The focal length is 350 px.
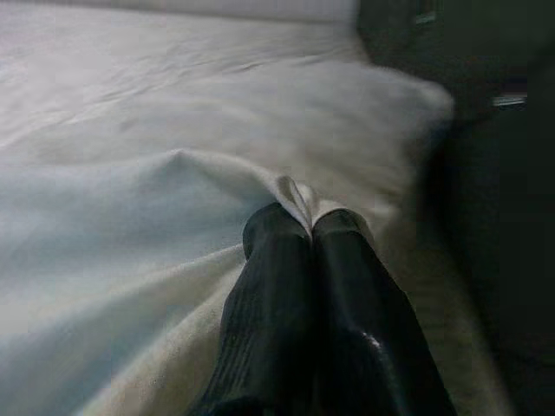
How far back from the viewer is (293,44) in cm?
97.7

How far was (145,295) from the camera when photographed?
92 millimetres

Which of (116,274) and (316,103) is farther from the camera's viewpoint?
(316,103)

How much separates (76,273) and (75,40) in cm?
100.9

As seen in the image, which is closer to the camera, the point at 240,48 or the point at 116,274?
the point at 116,274

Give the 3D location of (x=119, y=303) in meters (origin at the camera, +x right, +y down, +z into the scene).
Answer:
(-0.040, 0.025, 0.091)

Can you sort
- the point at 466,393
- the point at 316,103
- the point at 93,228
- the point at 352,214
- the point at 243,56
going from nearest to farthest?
the point at 352,214, the point at 93,228, the point at 466,393, the point at 316,103, the point at 243,56

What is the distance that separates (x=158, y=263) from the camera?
10.6 cm

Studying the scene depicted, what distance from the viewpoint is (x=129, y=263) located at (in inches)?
4.15

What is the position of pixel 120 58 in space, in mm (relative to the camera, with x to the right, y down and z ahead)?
(-364, -343, 826)

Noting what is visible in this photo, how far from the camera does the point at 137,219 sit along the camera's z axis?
110mm

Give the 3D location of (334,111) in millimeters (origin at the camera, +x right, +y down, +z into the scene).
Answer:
(52, -84, 317)

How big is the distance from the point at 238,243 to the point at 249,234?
0.048ft

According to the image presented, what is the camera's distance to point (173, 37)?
96.0cm

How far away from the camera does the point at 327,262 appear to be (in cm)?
7.1

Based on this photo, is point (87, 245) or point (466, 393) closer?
point (87, 245)

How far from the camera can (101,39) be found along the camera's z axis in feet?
2.993

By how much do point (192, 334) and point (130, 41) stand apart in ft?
3.358

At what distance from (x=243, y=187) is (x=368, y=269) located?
46 millimetres

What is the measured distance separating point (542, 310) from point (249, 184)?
23.6 centimetres

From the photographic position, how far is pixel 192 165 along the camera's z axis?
105mm

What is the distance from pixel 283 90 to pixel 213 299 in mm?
289

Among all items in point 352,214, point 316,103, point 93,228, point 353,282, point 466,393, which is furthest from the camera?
point 316,103
